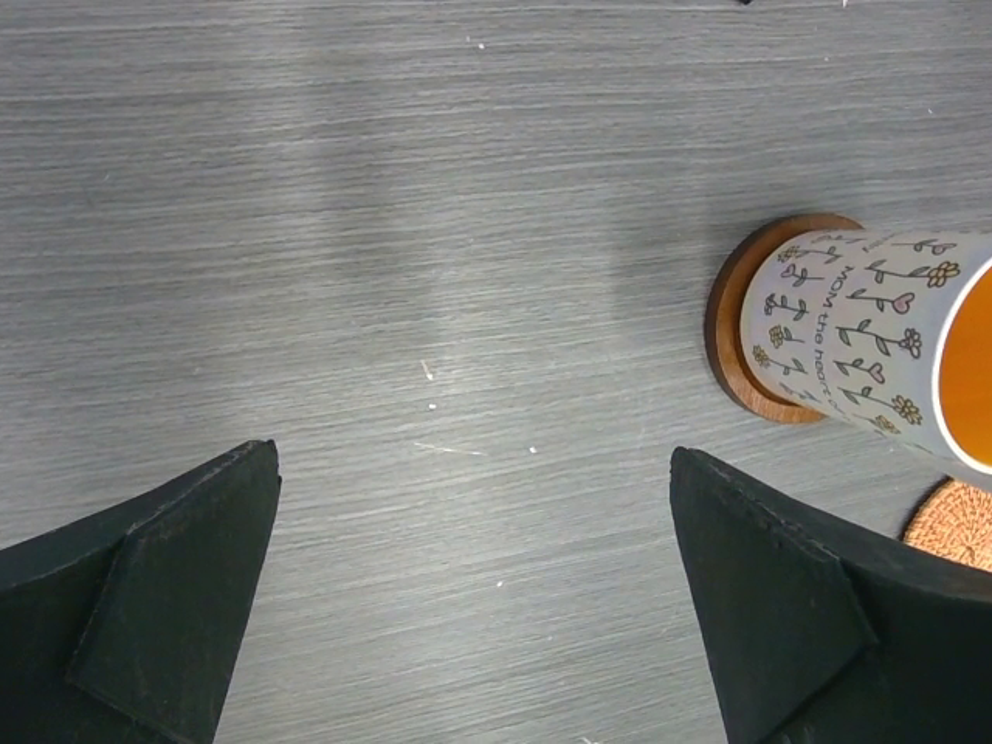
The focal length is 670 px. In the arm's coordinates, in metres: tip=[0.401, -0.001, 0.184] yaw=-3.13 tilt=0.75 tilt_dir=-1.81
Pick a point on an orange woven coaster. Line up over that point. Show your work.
Orange woven coaster: pixel (974, 526)
Going straight down, the gripper lands at: (394, 360)
Error right in the picture ≈ 0.351 m
Error up in the picture ≈ -0.111 m
Picture right, in the arm's axes = (cos(yaw), sin(yaw)) = (cos(-3.13), sin(-3.13)) = (-1.000, -0.012)
Picture up, in the arm's axes = (-sin(yaw), cos(yaw)) = (0.012, -1.000)
Move = error right * picture right + error up * picture up = 0.351 * (-1.000, -0.012) + (-0.111) * (0.012, -1.000) = (-0.352, 0.107) m
New position = tip + move = (0.401, -0.001) + (-0.352, 0.107) = (0.049, 0.106) m
Distance to move = sqrt((-0.352)^2 + 0.107^2) = 0.368 m
Already lined up (within 0.02 m)? 0.368 >= 0.02, so no
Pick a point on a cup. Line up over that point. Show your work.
Cup: pixel (873, 321)
Going straight down, the gripper lands at: (394, 360)
Error right in the picture ≈ 0.167 m
Error up in the picture ≈ 0.023 m
Picture right, in the arm's axes = (cos(yaw), sin(yaw)) = (cos(-3.13), sin(-3.13)) = (-1.000, -0.012)
Picture up, in the arm's axes = (-sin(yaw), cos(yaw)) = (0.012, -1.000)
Move = error right * picture right + error up * picture up = 0.167 * (-1.000, -0.012) + 0.023 * (0.012, -1.000) = (-0.167, -0.025) m
New position = tip + move = (0.401, -0.001) + (-0.167, -0.025) = (0.234, -0.026) m
Distance to move = sqrt((-0.167)^2 + (-0.025)^2) = 0.169 m
Already lined up (within 0.02 m)? 0.169 >= 0.02, so no
